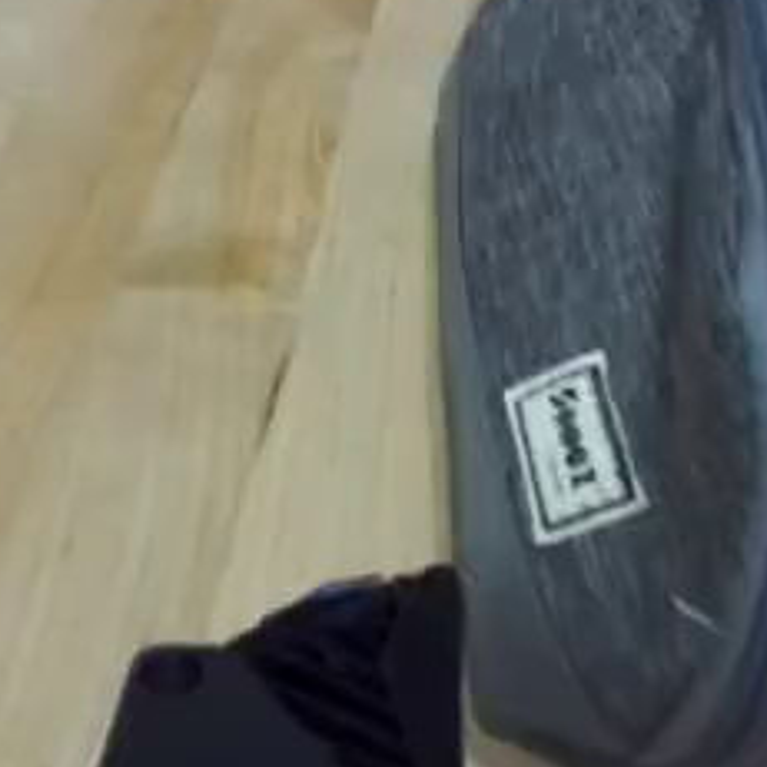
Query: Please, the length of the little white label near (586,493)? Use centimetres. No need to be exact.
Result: Best guess, 3 cm.
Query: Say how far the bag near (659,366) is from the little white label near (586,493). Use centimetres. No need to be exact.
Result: About 3 cm apart.
